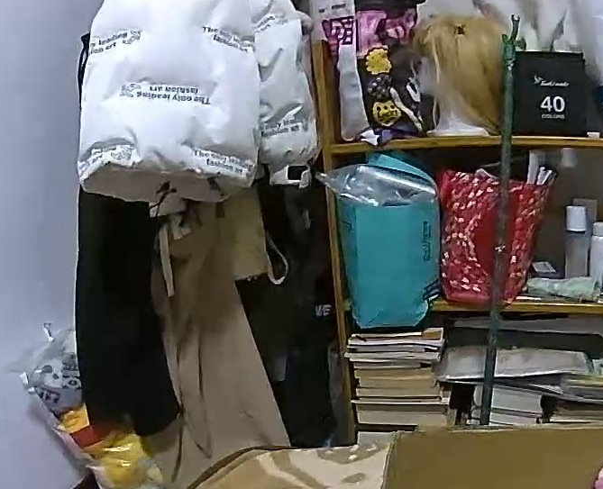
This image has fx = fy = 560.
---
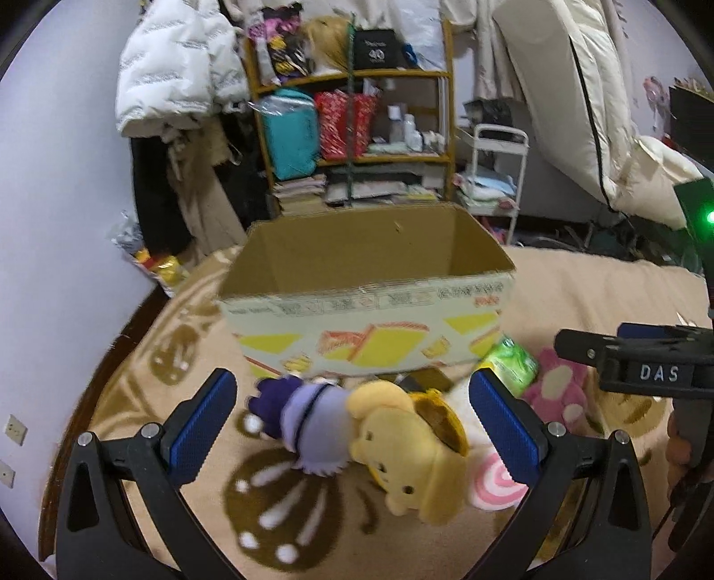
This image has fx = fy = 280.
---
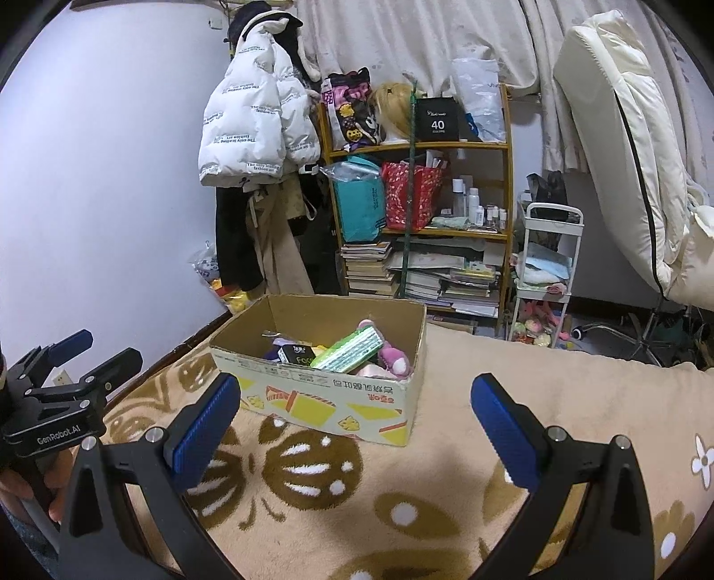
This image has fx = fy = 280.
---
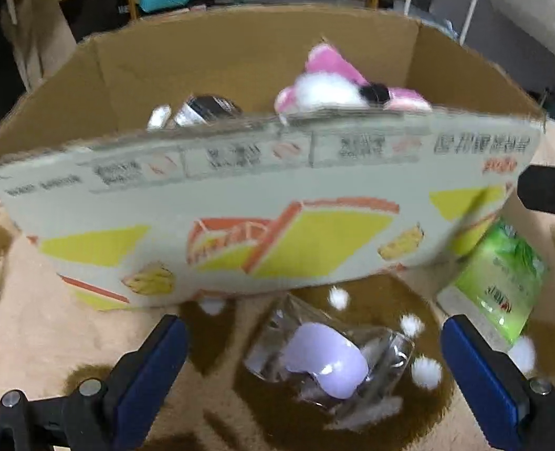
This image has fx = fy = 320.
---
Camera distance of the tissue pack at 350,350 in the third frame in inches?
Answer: 10.4
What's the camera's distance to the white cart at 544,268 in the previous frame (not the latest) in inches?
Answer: 28.9
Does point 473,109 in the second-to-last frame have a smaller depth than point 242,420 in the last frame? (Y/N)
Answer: N
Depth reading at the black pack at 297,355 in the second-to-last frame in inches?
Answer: 12.8
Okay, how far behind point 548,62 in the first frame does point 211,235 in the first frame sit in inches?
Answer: 5.8
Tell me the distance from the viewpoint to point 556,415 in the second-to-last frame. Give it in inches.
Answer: 10.3
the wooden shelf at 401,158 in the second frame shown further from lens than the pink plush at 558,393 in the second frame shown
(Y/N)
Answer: Y
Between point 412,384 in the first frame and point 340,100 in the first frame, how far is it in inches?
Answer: 23.1
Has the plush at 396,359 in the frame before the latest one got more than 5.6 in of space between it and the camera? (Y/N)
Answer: Y
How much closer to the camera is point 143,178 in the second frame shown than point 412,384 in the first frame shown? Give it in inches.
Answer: 16.4
